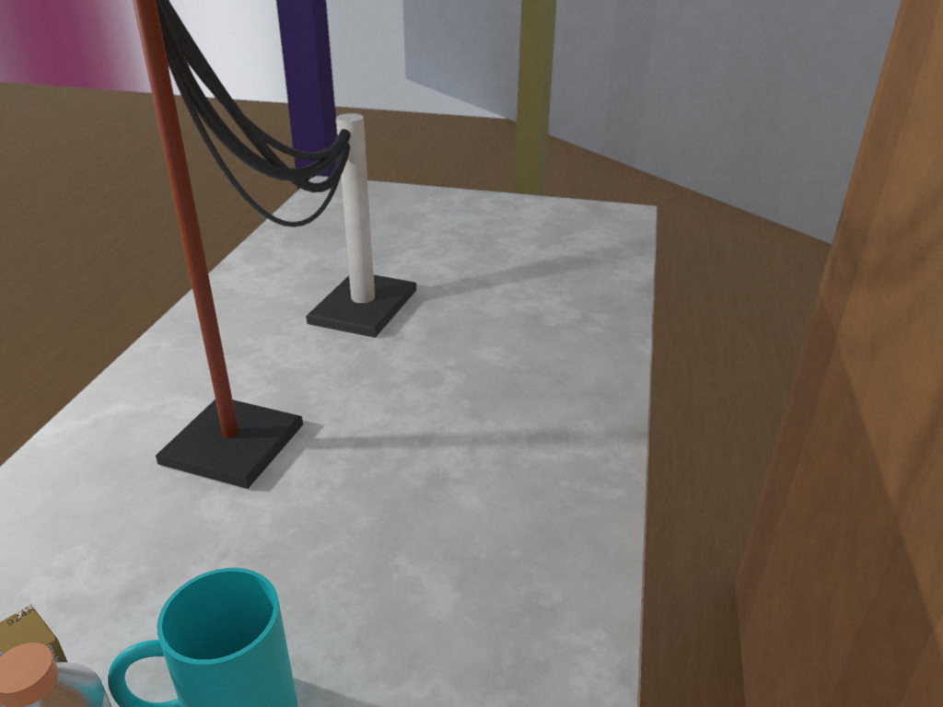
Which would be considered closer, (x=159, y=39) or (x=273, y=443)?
(x=159, y=39)

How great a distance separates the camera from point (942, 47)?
90.4 cm

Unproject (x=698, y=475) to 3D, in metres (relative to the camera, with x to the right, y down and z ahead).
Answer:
(0.580, 0.312, 2.008)

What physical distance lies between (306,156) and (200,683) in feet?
1.676

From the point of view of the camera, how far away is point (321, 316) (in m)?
0.949

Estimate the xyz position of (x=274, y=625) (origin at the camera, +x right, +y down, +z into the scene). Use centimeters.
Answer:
(-11.8, 16.4, 47.2)

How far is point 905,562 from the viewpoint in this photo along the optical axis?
828mm

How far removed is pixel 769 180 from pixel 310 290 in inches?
110.16

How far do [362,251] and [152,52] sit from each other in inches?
15.84

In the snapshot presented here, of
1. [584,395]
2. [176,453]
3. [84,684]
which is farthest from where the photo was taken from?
[584,395]

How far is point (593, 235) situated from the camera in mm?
1190

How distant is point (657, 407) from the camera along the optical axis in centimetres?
224.9

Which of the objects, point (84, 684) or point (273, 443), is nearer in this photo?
point (84, 684)

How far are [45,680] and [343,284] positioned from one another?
0.662m

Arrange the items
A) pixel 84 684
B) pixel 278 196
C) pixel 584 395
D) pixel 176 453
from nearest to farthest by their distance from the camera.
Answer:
pixel 84 684 < pixel 176 453 < pixel 584 395 < pixel 278 196

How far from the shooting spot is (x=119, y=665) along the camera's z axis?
0.470 metres

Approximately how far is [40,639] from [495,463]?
1.326 feet

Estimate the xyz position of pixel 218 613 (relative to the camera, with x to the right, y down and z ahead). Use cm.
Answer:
(-16.8, 17.2, 52.1)

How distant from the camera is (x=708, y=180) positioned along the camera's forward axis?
357.7 centimetres

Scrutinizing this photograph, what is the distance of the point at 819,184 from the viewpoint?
123.91 inches

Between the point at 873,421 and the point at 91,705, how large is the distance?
90.2 centimetres

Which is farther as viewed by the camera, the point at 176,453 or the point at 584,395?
the point at 584,395

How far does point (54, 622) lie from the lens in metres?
0.592
